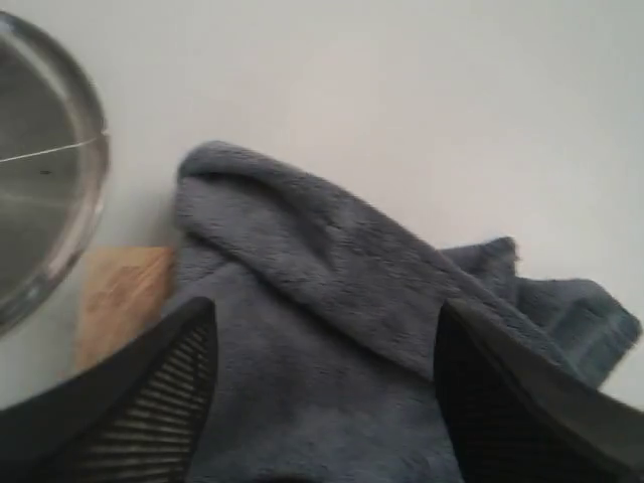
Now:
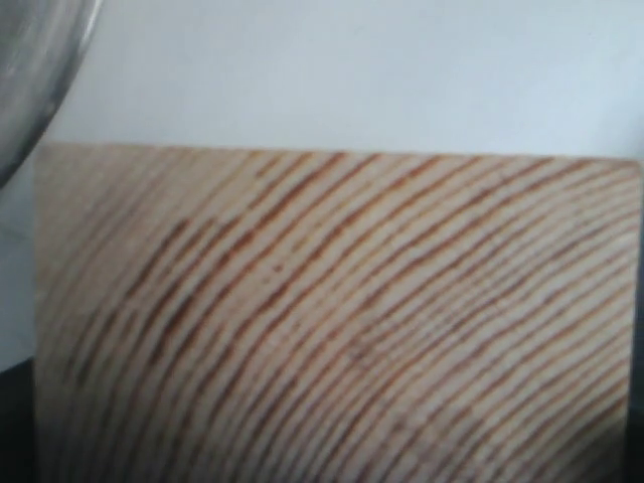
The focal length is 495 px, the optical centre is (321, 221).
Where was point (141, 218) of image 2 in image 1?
[109, 268]
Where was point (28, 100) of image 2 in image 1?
[65, 256]
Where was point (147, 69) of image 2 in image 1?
[119, 240]
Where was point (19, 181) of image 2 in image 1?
[57, 293]
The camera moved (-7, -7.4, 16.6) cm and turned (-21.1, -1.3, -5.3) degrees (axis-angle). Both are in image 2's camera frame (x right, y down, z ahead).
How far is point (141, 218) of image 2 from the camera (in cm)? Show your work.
Same point in image 1: (109, 268)
Lens distortion: small
With the camera's turn undone = (109, 268) rotated by (21.1, 1.3, 5.3) degrees = (119, 62)
Disparity in y = 62 − 218 = -156 px
Pixels from centre = 62 − 221 = -159 px
Depth = (focal length × move down − pixels from centre × move ahead) / disparity = (495 × (-7.4) − (-159) × 16.6) / (-156) = (-3663 − (-2639.4)) / (-156) = -1023.6 / (-156) = 6.6 cm
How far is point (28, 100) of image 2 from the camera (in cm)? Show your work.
Same point in image 1: (65, 256)
Lens distortion: small
With the camera's turn undone = (65, 256) rotated by (21.1, 1.3, 5.3) degrees = (73, 45)
Disparity in y = 45 − 100 = -55 px
Pixels from centre = 45 − 221 = -176 px
Depth = (focal length × move down − pixels from centre × move ahead) / disparity = (495 × (-7.4) − (-176) × 16.6) / (-55) = (-3663 − (-2921.6)) / (-55) = -741.4 / (-55) = 13.5 cm
